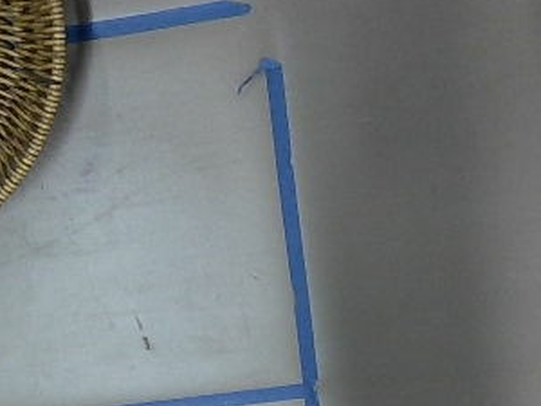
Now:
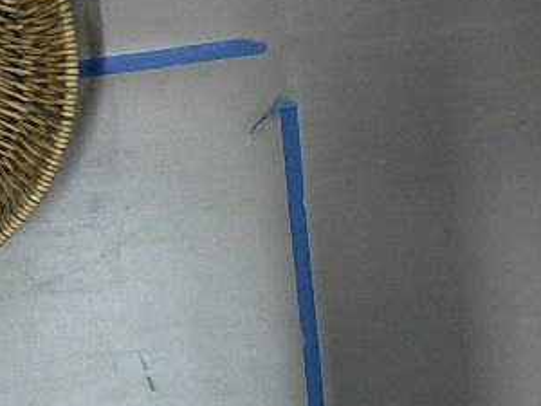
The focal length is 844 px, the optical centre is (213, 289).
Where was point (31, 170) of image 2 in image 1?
[23, 134]
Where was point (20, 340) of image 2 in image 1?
[19, 302]
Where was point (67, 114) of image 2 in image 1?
[56, 78]
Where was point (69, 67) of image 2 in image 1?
[56, 31]
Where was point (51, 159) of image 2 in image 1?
[41, 123]
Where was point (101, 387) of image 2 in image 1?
[99, 347]
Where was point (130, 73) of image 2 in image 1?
[118, 37]
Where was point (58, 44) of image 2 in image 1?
[45, 9]
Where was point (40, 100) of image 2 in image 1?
[30, 65]
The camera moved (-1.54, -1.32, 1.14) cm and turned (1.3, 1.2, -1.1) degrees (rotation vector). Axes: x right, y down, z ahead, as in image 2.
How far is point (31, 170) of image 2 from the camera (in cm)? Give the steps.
Same point in image 1: (23, 134)
Lens distortion: small
Without the rotation = (23, 134) rotated by (-1.3, -1.2, 1.1) degrees = (8, 149)
Parallax in x = 8 - 31 = -23 px
Pixels from centre = 8 - 213 = -205 px
Depth = (focal length · move right - pixels from centre · move ahead) / parallax = (844 · (-1.54) - (-205) · 1.14) / (-23) = (-1299.76 - (-233.7)) / (-23) = -1066.06 / (-23) = 46.4 cm
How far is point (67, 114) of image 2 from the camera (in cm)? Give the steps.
Same point in image 1: (56, 78)
Lens distortion: small
Without the rotation = (56, 78) rotated by (-1.3, -1.2, 1.1) degrees = (42, 94)
Parallax in x = 42 - 67 = -25 px
Pixels from centre = 42 - 213 = -171 px
Depth = (focal length · move right - pixels from centre · move ahead) / parallax = (844 · (-1.54) - (-171) · 1.14) / (-25) = (-1299.76 - (-194.94)) / (-25) = -1104.82 / (-25) = 44.2 cm
